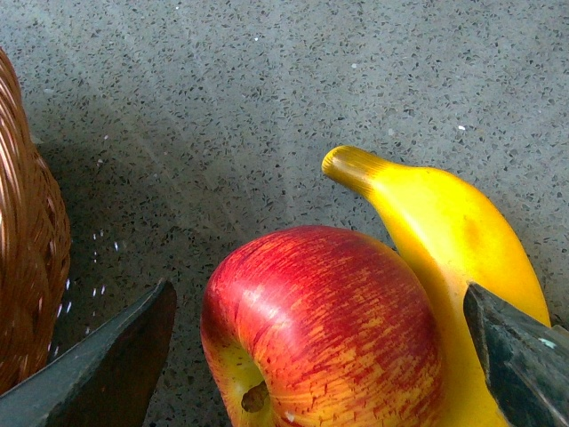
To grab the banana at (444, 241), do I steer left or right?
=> Right
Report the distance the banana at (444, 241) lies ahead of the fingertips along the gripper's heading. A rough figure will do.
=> 29 mm
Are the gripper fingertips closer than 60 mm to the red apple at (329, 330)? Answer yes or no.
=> Yes
